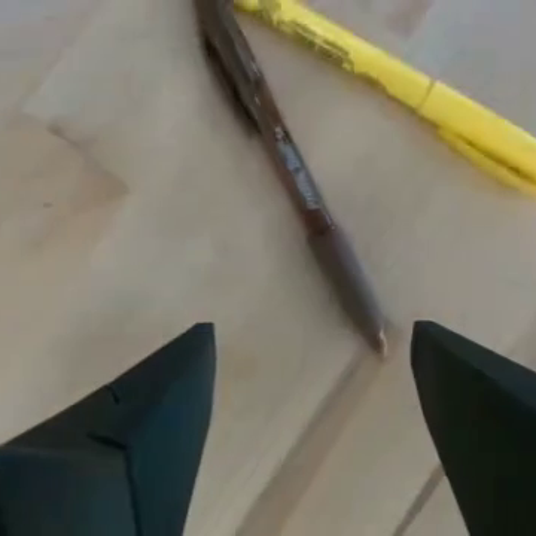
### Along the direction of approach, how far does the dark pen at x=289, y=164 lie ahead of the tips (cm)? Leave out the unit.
6.2

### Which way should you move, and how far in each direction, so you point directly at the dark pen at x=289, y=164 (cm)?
0.8 left, then 3.3 up

